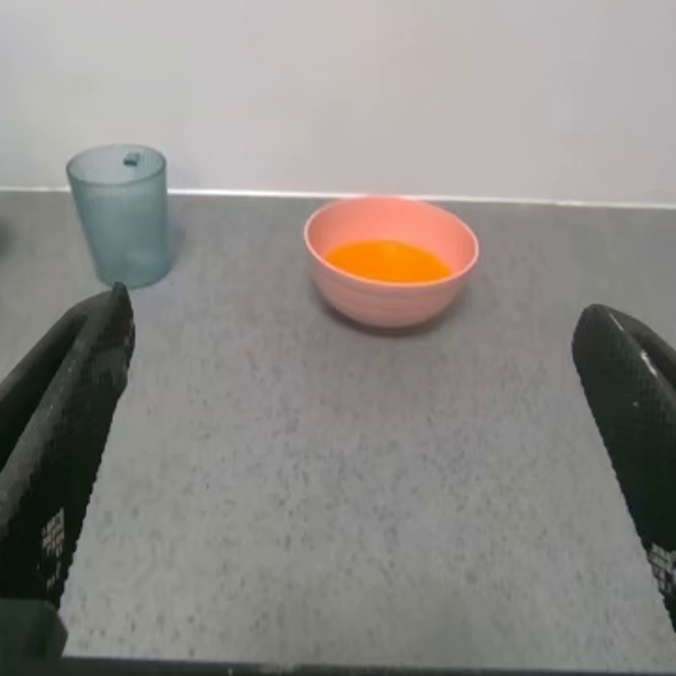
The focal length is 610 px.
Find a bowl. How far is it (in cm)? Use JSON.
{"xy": [389, 261], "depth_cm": 56.9}
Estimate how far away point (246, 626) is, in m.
0.33
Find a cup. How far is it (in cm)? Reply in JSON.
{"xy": [119, 215], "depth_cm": 51.6}
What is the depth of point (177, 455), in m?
0.42
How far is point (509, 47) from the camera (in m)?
0.62
